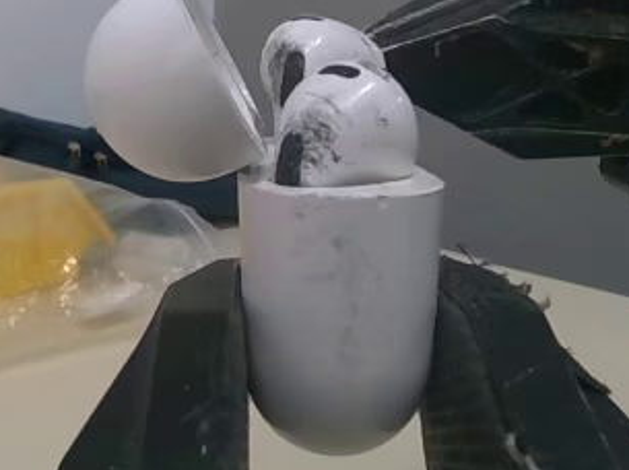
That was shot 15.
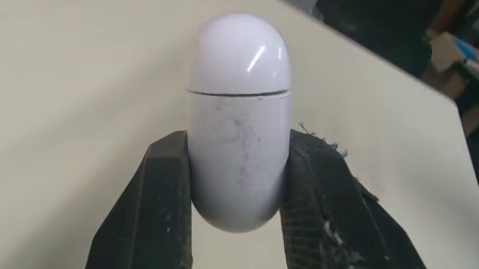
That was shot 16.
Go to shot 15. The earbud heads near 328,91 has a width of 0.5 in.
